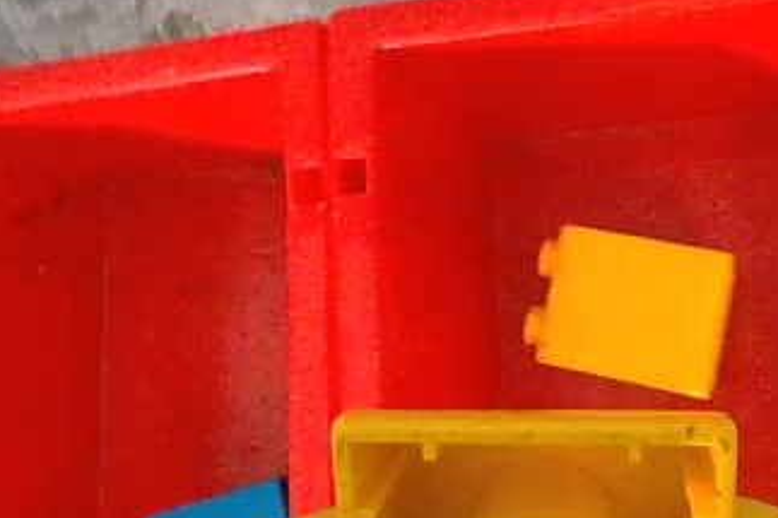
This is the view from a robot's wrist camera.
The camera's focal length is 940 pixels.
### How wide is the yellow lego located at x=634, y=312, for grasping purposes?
1.5 in

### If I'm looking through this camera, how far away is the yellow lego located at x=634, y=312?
8.1 in

